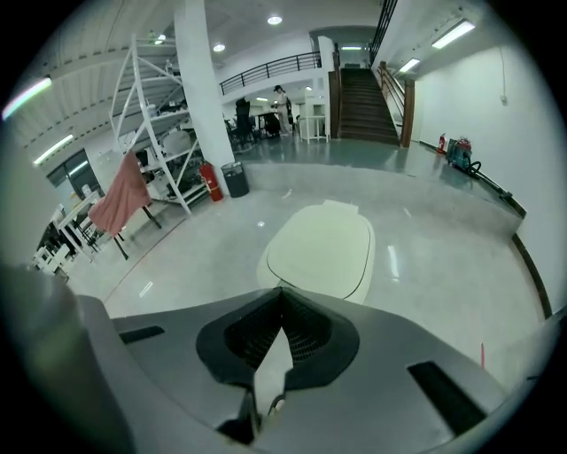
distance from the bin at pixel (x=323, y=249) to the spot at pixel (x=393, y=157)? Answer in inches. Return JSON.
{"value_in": 65.3}
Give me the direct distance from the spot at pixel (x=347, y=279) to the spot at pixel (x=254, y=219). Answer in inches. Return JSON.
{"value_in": 35.5}
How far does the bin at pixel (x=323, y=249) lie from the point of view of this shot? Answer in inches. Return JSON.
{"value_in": 10.0}
